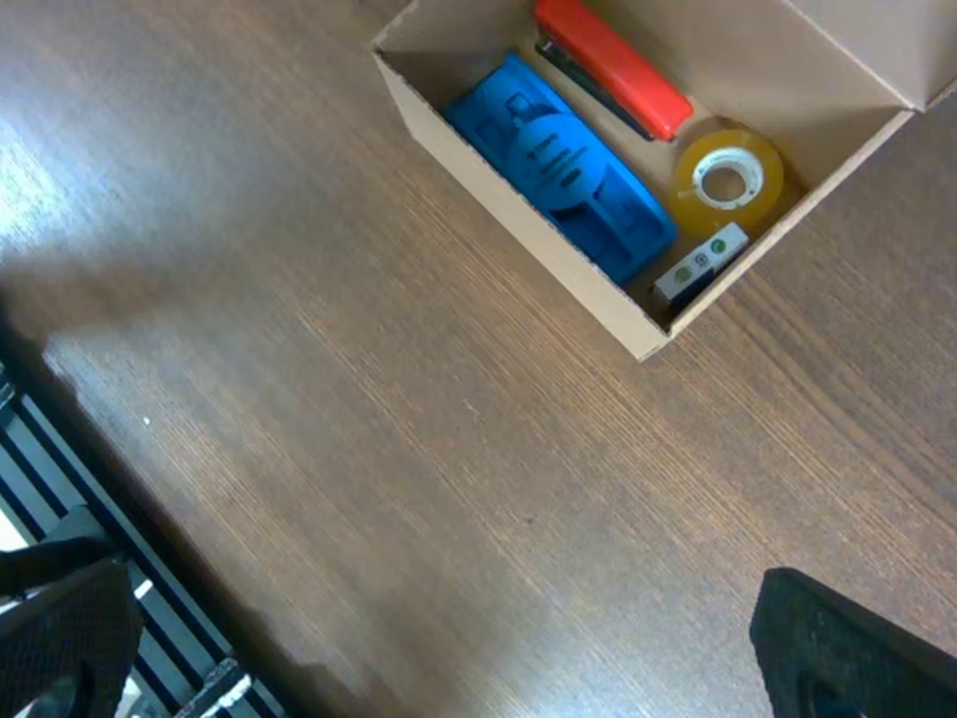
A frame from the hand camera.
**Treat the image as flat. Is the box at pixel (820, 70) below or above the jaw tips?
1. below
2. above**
2

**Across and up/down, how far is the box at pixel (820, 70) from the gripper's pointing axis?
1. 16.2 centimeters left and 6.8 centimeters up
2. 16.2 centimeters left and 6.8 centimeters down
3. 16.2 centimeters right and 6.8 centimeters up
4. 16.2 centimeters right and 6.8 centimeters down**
3

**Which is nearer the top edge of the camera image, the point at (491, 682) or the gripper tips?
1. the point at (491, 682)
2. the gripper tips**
2

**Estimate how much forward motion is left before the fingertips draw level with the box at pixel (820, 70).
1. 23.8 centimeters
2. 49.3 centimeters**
1

